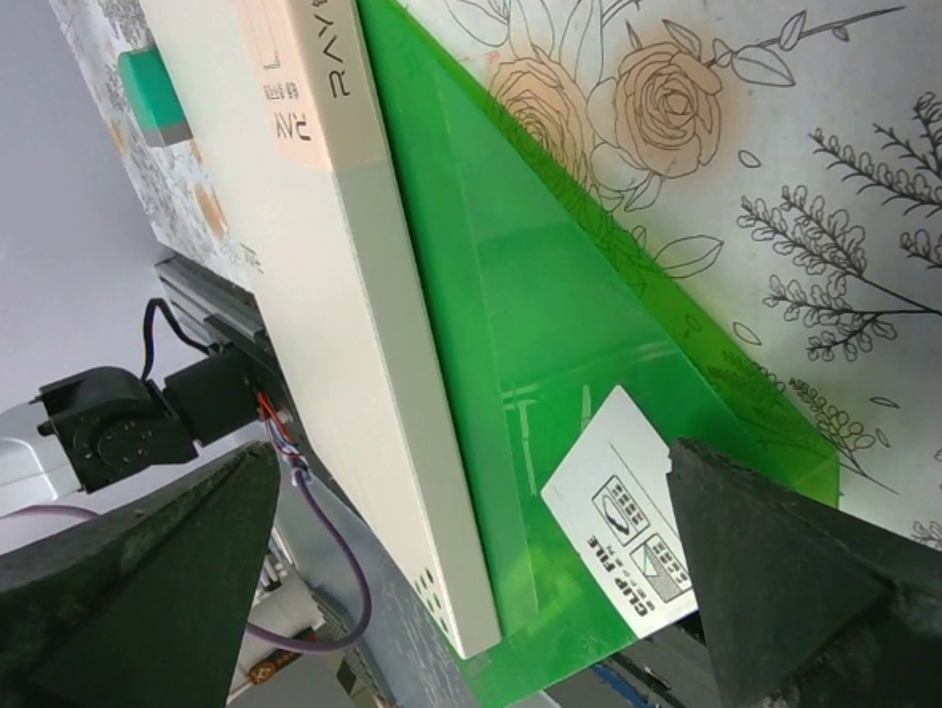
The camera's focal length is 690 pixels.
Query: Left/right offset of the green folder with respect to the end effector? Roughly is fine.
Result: 1 in right
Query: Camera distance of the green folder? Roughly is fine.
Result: Approx. 7 in
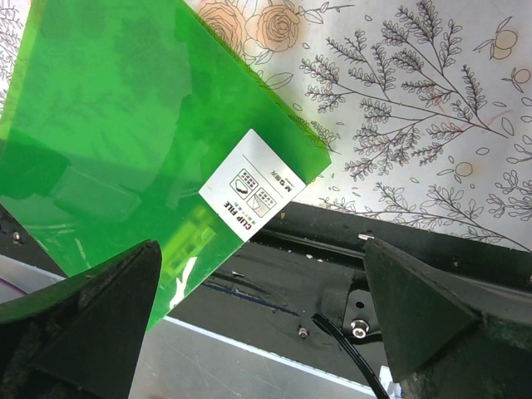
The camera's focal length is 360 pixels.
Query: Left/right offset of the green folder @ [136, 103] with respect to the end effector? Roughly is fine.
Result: 4 in left
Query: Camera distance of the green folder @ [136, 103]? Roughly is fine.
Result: Approx. 11 in
